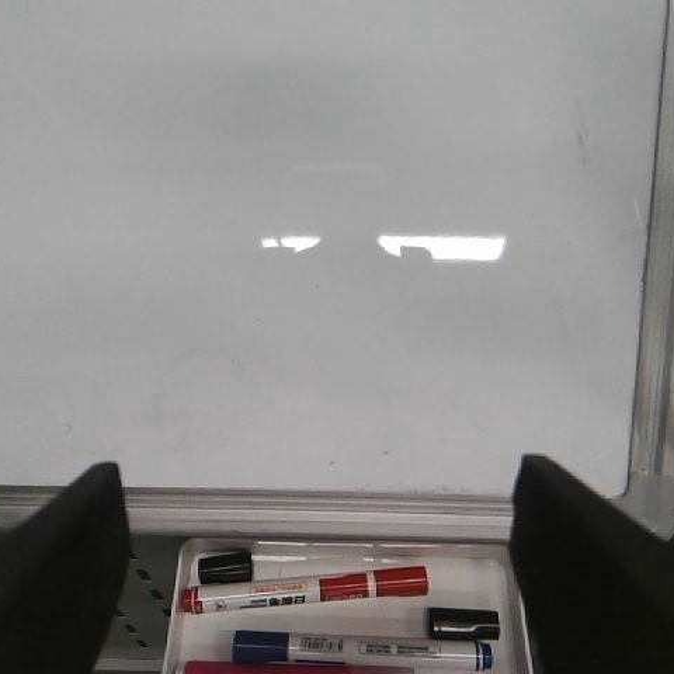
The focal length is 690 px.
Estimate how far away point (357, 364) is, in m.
0.270
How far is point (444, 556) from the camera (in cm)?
28.8
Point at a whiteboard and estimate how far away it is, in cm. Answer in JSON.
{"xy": [212, 245], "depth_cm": 26.2}
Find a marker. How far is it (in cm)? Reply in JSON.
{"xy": [406, 582], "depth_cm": 28.0}
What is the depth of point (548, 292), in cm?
26.2
